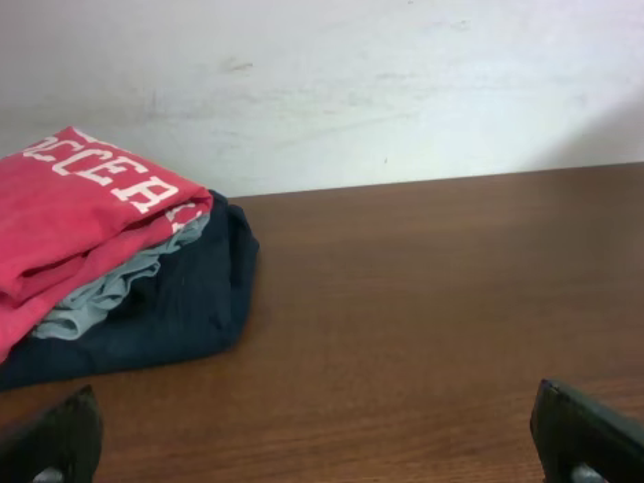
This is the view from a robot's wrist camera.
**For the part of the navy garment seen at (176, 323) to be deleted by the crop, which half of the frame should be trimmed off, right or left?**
Left.

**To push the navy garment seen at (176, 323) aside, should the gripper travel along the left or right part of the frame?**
Left.

